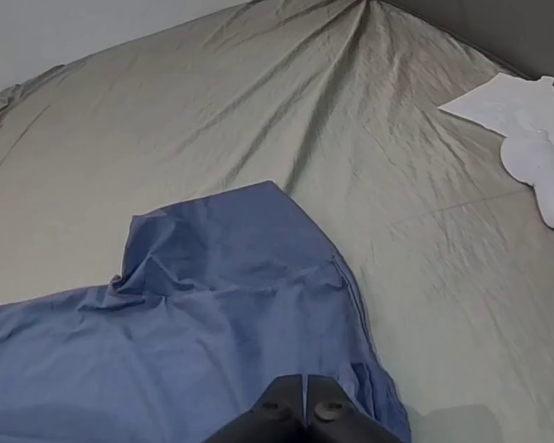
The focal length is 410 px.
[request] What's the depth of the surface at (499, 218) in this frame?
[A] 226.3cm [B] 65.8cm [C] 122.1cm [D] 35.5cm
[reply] D
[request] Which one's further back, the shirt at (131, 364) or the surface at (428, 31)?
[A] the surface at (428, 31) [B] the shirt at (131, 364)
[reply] A
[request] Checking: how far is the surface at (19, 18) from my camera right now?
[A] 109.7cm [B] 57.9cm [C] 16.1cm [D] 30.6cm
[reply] A
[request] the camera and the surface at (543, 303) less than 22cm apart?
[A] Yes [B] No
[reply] B
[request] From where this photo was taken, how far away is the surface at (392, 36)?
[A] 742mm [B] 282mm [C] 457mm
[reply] A
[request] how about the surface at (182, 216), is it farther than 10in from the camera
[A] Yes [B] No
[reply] A
